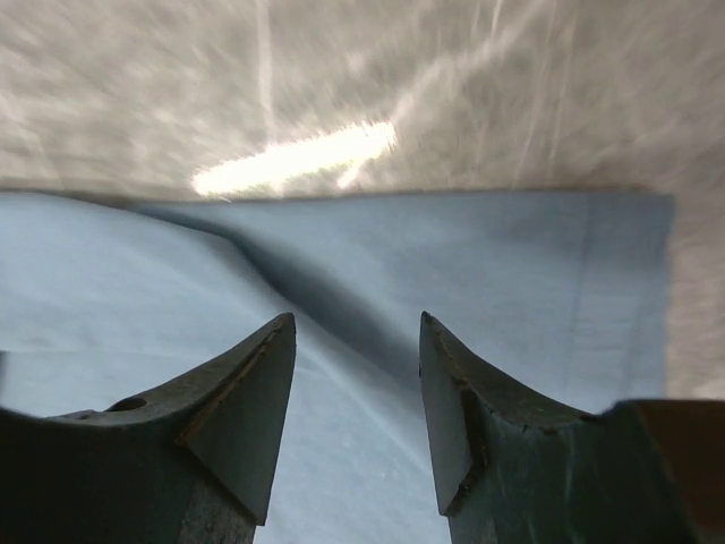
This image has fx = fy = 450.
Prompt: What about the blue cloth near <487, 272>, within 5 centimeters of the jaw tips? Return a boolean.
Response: false

